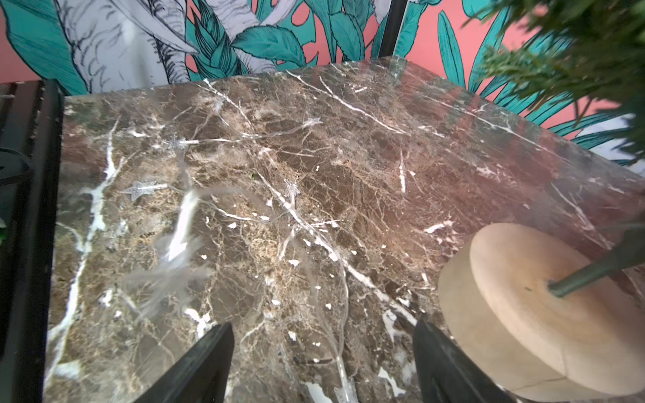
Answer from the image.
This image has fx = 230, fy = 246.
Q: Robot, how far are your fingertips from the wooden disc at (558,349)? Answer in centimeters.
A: The fingertips are 14.1 cm from the wooden disc at (558,349).
